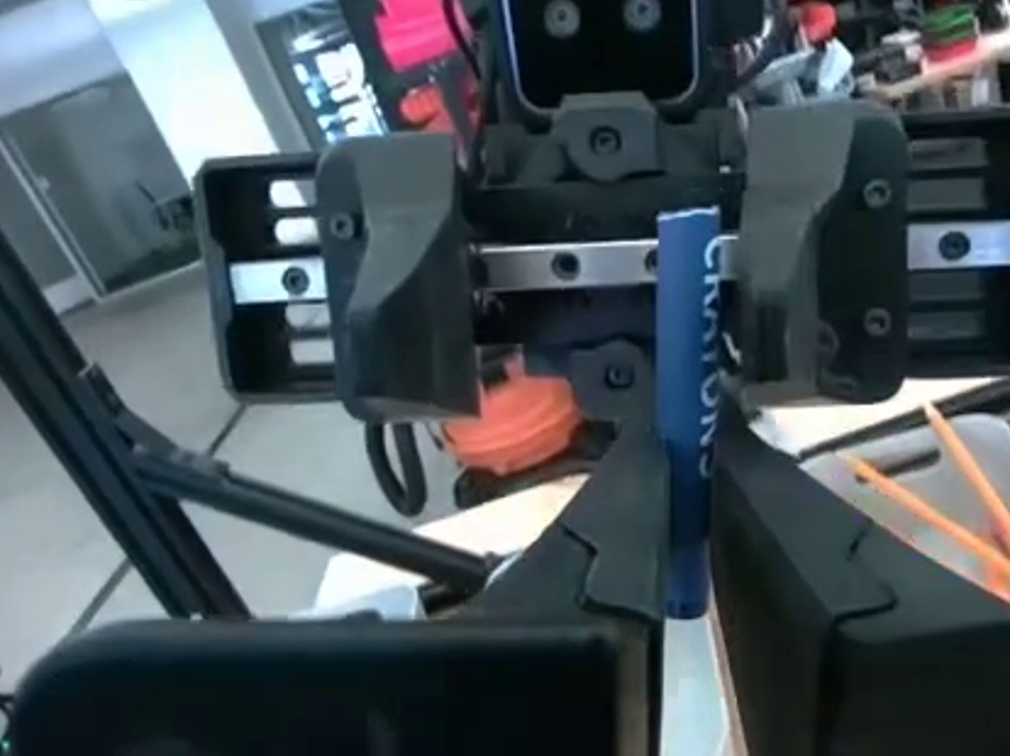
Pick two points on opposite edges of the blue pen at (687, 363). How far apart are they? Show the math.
Actual size ~ 5.2 cm
Edges: (687, 210), (687, 618)
Size in the image = 618 - 210 = 408 px
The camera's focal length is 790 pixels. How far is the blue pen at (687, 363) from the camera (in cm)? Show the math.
Depth = focal length * actual size / size in the image = 790 * 5.2 / 408 = 10.1 cm
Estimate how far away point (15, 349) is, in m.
0.464
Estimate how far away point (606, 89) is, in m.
0.187
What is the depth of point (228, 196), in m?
0.177
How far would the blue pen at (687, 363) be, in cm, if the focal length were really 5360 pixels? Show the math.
Depth = focal length * actual size / size in the image = 5360 * 5.2 / 408 = 68.3 cm
